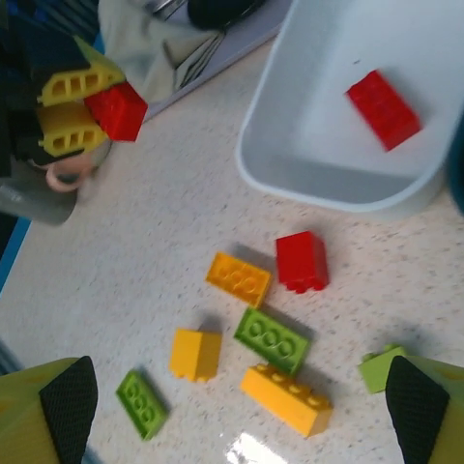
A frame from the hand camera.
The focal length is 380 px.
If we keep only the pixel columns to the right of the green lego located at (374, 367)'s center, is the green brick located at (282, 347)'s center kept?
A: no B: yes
A
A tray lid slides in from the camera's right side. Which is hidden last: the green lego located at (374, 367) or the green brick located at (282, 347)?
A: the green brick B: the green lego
A
